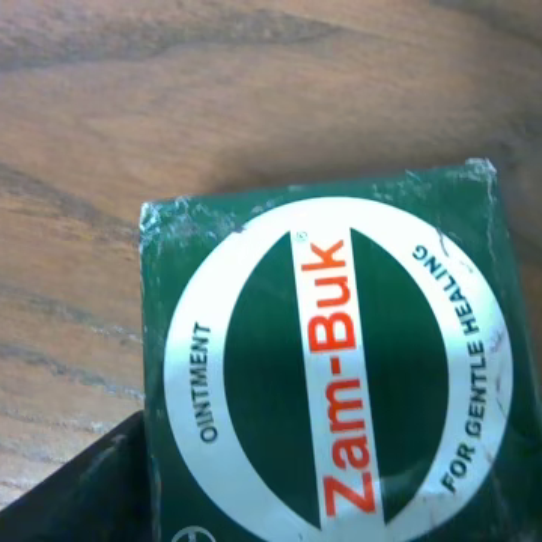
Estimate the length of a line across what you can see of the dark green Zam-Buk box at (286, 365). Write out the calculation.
Physical size ~ 6.0 cm
Endpoints: (146, 375), (529, 349)
Size in pixels = sqrt((529 - 146)**2 + (375 - 349)**2) = 384 px
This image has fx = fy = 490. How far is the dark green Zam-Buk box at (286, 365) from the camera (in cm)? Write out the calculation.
Distance = focal length * physical size / size in pixels = 490 * 6.0 / 384 = 7.7 cm
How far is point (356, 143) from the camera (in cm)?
11.2
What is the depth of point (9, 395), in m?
0.10
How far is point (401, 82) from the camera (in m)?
0.11
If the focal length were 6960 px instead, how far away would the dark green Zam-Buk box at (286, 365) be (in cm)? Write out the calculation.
Distance = focal length * physical size / size in pixels = 6960 * 6.0 / 384 = 108.8 cm
